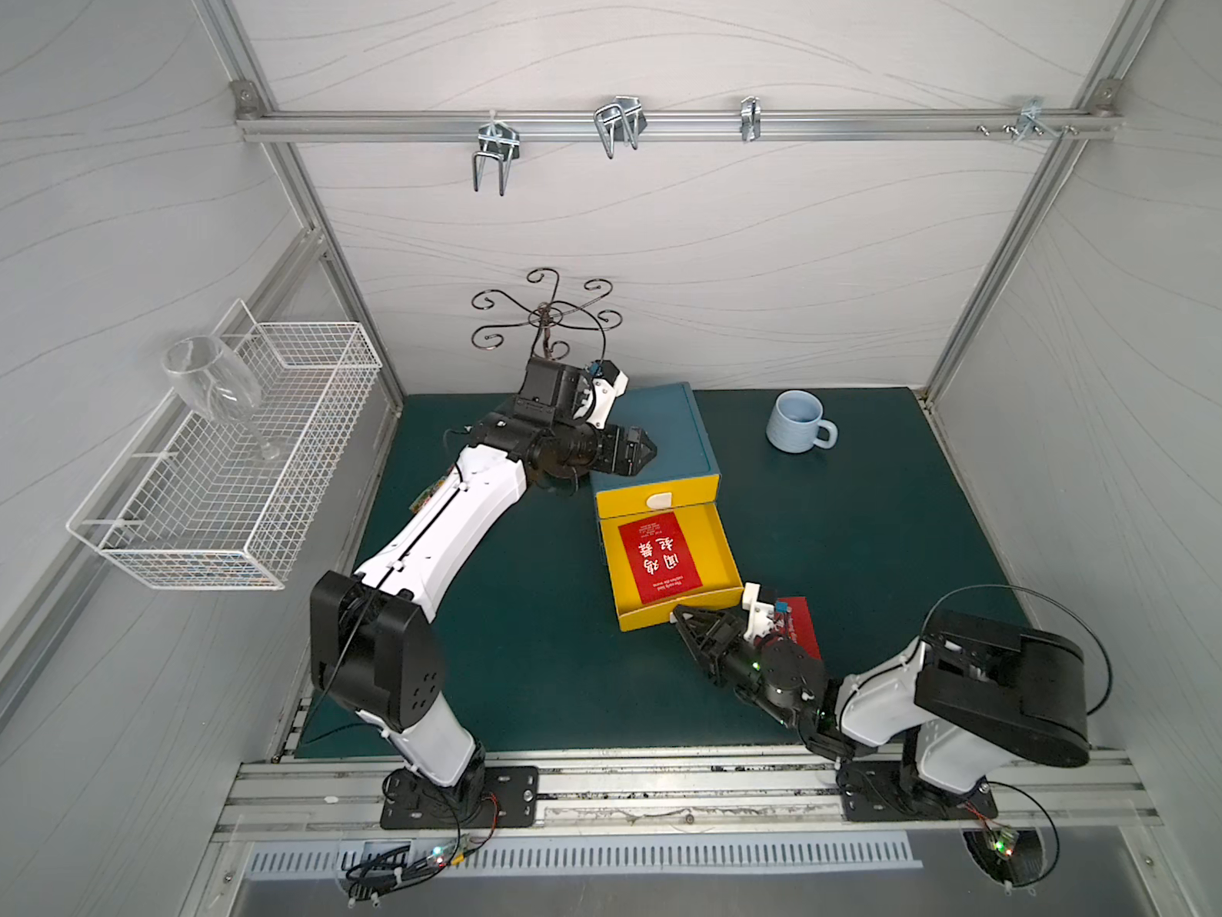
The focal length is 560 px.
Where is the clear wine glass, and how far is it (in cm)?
(215, 383), 67.3 cm
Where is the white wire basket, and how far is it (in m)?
(200, 498), 0.673 m
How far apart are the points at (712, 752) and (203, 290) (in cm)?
92.4
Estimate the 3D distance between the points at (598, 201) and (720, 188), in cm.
20.1
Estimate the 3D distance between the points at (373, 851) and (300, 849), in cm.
8.7
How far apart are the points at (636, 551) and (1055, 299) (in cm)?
79.5
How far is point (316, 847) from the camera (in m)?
0.721
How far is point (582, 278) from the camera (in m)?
0.949
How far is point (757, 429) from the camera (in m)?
1.169
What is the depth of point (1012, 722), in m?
0.452
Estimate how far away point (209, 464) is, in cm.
68.6
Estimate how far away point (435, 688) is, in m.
0.496
